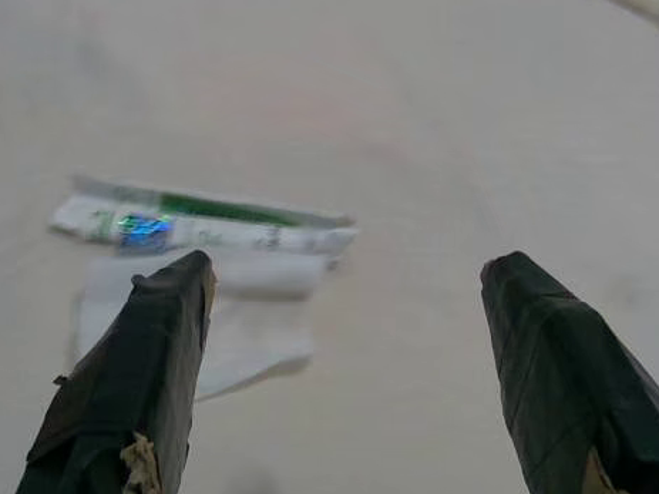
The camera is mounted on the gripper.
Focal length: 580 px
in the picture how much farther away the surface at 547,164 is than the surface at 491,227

68 mm

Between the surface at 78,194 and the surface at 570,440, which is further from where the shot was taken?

the surface at 78,194

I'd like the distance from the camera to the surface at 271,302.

267 mm

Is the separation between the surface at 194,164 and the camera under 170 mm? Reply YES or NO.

NO

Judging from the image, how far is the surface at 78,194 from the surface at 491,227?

233 mm

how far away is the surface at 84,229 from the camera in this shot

270 mm

